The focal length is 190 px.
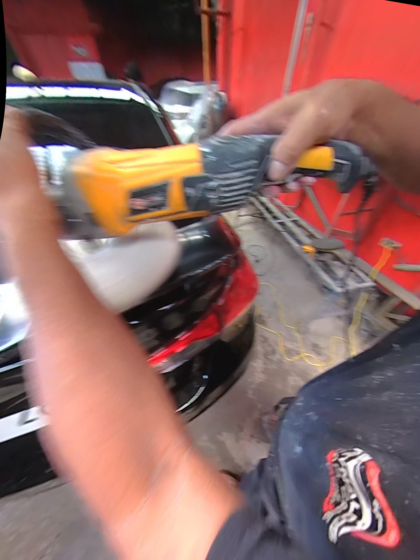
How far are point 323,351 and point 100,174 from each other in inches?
65.02

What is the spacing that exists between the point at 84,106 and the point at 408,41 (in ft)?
3.164

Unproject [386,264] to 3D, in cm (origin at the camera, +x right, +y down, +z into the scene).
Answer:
(141.1, -12.7, 154.6)

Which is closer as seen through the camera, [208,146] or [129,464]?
[129,464]

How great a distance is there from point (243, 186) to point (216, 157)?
38 millimetres

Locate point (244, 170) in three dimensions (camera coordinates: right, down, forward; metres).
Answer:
(0.035, -0.111, 0.196)

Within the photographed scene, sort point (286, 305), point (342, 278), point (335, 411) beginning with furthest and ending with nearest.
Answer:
1. point (286, 305)
2. point (342, 278)
3. point (335, 411)

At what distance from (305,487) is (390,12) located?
49.0cm

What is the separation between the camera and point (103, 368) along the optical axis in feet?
0.439

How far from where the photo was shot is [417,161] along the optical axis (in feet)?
0.812

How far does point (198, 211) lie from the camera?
0.736ft

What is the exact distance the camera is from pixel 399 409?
187 millimetres

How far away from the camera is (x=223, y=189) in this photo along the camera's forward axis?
0.668 ft

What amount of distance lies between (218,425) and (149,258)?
1.194m

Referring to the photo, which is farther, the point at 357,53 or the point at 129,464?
the point at 357,53

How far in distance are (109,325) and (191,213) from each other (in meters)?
0.148

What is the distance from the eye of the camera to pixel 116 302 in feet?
0.745

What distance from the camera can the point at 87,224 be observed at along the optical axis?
224 mm

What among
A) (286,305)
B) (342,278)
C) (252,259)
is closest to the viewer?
(342,278)

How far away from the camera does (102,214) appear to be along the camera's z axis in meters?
0.216

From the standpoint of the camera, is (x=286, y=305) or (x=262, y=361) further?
(x=286, y=305)

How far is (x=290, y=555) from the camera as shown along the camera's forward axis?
92mm

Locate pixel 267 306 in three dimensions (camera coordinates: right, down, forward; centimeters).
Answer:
(50.3, 23.2, 169.1)
